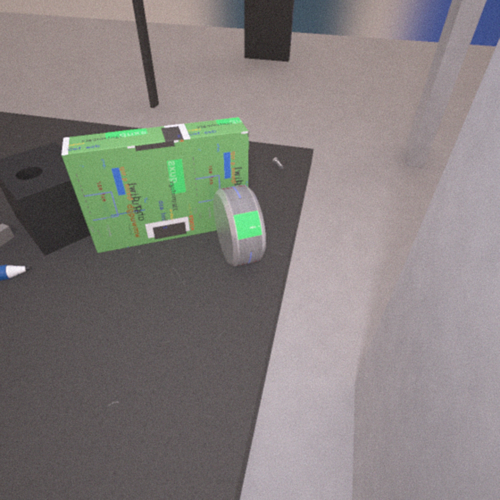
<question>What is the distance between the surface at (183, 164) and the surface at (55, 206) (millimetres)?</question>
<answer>149</answer>
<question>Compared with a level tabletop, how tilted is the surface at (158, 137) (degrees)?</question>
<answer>1</answer>
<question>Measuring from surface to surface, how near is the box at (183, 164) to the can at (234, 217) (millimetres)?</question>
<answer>6</answer>
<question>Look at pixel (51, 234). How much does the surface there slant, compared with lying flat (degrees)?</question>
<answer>90</answer>
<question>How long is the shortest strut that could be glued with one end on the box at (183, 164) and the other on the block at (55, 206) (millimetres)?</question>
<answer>4</answer>
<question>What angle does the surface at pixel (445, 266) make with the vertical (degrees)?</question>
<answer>0</answer>
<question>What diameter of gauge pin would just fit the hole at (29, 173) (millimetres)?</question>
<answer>27</answer>
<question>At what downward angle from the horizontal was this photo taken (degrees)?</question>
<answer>43</answer>
